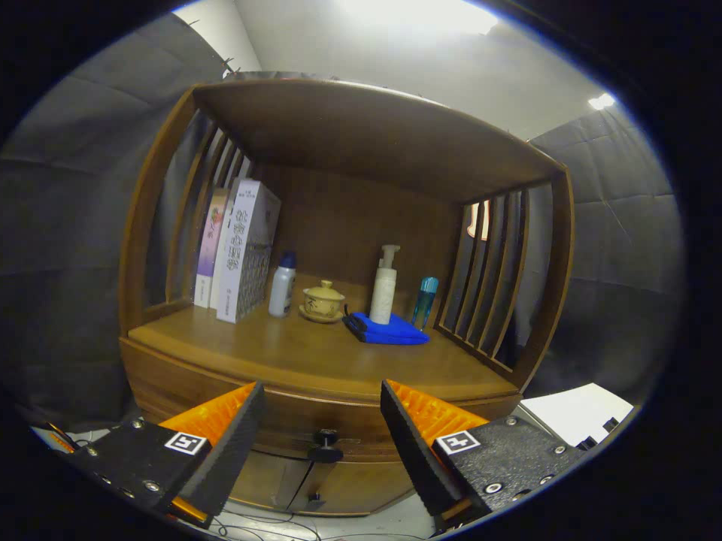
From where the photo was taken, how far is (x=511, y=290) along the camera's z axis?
361mm

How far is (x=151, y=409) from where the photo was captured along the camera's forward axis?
0.179 m

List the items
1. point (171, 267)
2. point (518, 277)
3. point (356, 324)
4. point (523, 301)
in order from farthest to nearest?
point (523, 301)
point (356, 324)
point (518, 277)
point (171, 267)

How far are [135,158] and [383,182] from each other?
2.832 feet

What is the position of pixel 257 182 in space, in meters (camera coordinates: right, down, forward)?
(-0.150, -0.154, 0.325)

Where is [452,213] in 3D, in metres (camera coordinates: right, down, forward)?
(0.238, -0.166, 0.590)

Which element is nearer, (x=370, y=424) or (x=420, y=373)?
(x=370, y=424)

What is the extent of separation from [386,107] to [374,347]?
1.291 ft

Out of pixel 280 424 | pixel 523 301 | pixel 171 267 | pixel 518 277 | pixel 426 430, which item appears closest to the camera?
pixel 426 430

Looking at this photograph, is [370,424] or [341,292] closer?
[370,424]

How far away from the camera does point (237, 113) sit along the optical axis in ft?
0.851

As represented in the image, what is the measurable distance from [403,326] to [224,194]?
1.393 ft

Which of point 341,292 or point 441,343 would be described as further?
point 341,292

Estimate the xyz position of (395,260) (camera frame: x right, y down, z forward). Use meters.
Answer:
(0.082, -0.028, 0.581)

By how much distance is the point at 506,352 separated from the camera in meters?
0.961

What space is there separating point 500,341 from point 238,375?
1.292 ft

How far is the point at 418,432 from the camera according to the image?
8.2 centimetres

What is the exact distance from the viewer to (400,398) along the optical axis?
0.124 meters

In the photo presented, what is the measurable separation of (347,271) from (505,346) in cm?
93.1

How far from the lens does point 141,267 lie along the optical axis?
0.639ft

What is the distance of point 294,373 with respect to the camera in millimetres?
241

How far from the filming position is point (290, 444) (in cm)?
20.8

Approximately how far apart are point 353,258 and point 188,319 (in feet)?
1.245
